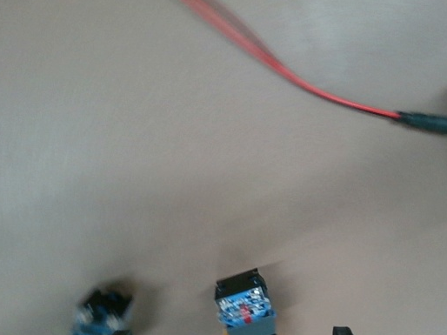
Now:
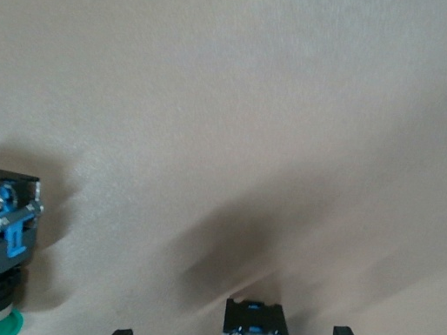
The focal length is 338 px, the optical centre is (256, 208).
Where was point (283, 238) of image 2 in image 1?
[139, 249]
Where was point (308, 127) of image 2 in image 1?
[161, 178]
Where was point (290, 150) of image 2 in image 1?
[148, 191]
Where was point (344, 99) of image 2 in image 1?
[186, 164]
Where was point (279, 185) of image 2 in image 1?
[138, 213]
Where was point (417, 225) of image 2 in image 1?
[233, 254]
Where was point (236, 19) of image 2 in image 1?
[117, 103]
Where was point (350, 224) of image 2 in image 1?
[186, 246]
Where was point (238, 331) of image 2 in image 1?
[90, 308]
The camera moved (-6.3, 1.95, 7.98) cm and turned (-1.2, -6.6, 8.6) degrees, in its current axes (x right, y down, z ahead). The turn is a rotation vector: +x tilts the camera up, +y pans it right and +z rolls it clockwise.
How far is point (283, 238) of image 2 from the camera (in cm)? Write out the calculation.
Same point in image 1: (139, 249)
Lens distortion: small
Corrected for the turn = (139, 249) rotated by (1.2, 6.6, -8.6) degrees = (188, 254)
Disparity in x = 188 − 283 = -95 px
Pixels from centre = 188 − 256 = -68 px
Depth = (focal length × move right − pixels from centre × move ahead) ÷ disparity = (338 × (-6.3) − (-68) × 7.98) ÷ (-95) = (-2129.4 − (-542.64)) ÷ (-95) = -1586.76 ÷ (-95) = 16.7 cm
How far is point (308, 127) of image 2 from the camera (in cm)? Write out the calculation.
Same point in image 1: (161, 178)
Lens distortion: small
Corrected for the turn = (161, 178) rotated by (1.2, 6.6, -8.6) degrees = (198, 183)
Disparity in x = 198 − 308 = -110 px
Pixels from centre = 198 − 256 = -58 px
Depth = (focal length × move right − pixels from centre × move ahead) ÷ disparity = (338 × (-6.3) − (-58) × 7.98) ÷ (-110) = (-2129.4 − (-462.84)) ÷ (-110) = -1666.56 ÷ (-110) = 15.2 cm
